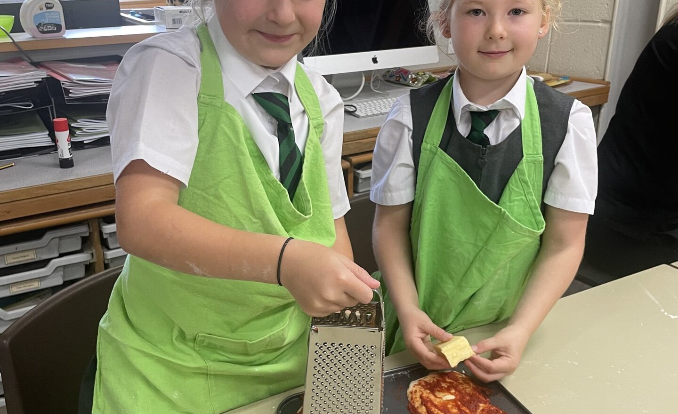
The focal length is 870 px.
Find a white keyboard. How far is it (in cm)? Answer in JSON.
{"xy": [371, 107], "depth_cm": 201.1}
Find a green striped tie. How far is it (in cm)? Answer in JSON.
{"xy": [283, 138], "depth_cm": 105.5}
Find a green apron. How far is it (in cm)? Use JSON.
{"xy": [471, 232], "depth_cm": 119.5}
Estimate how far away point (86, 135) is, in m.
1.687
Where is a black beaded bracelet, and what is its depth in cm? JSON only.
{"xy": [281, 258], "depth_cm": 89.9}
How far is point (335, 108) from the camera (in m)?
1.124
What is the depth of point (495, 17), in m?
1.119
